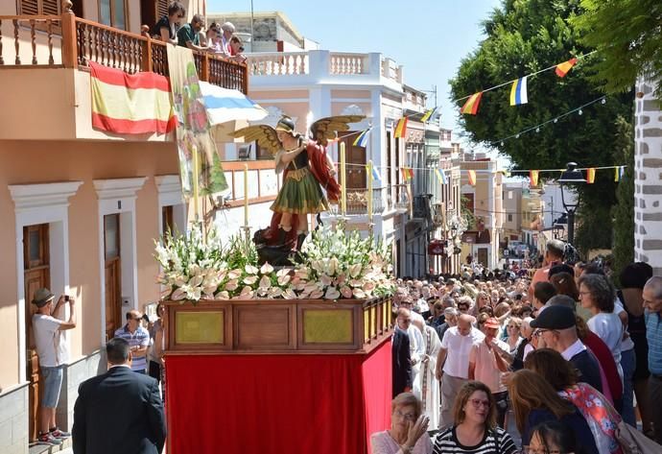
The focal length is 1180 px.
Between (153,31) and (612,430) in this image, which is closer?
(612,430)

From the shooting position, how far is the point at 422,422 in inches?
278

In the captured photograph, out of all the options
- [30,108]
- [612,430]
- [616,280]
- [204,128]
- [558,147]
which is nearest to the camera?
[612,430]

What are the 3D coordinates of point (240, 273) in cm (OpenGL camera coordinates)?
(-69, -35, -898)

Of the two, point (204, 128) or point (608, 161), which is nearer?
point (204, 128)

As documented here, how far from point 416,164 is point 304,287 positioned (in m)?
34.4

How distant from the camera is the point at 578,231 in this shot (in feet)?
113

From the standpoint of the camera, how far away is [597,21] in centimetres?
848

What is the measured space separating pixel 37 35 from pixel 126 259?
12.0 feet

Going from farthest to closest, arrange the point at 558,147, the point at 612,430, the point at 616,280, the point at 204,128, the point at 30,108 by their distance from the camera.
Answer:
the point at 558,147 → the point at 616,280 → the point at 204,128 → the point at 30,108 → the point at 612,430

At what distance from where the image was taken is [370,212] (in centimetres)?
974

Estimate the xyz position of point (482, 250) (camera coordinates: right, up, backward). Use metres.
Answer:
(8.55, -1.30, -66.94)

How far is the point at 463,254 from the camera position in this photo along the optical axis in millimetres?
69062

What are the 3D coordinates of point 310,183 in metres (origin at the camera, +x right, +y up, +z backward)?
(-0.18, 0.37, -10.07)

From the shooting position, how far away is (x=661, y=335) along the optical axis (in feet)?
27.5

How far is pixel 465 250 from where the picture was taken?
6925cm

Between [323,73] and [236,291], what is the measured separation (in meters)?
22.9

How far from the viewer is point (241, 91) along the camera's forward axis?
773 inches

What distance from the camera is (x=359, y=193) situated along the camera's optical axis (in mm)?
33125

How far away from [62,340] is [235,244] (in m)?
3.67

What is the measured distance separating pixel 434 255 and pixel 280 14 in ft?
42.6

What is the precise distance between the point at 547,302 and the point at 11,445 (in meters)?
5.93

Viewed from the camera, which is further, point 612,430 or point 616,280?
point 616,280
